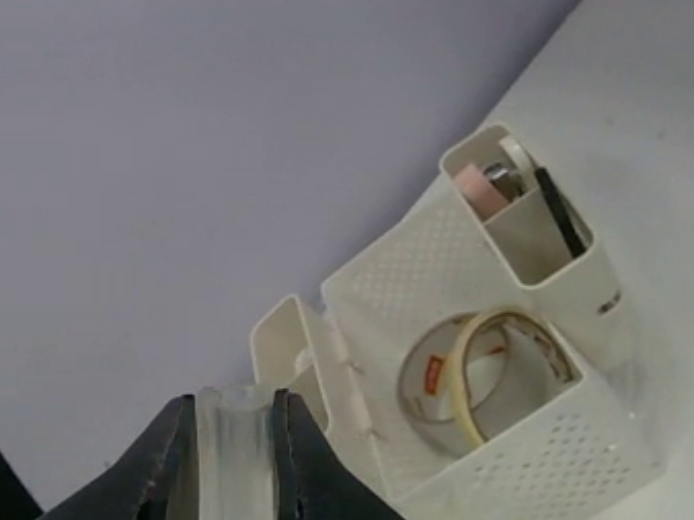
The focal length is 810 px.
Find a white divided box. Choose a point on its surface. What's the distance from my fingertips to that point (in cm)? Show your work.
Where the fingertips would meet: pixel (238, 415), depth ≈ 14.9 cm
White divided box: pixel (575, 457), depth ≈ 41.7 cm
Forward = object depth - fingertip depth = 41.7 - 14.9 = 26.8 cm
Right of the fingertips ≈ 16.5 cm
Down from the fingertips ≈ 5.7 cm
Total distance = √(forward² + right² + down²) = √(26.8² + 16.5² + 5.7²) = 32.0 cm
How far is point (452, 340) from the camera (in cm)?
55.7
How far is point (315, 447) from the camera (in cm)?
11.5
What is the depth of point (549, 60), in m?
0.719
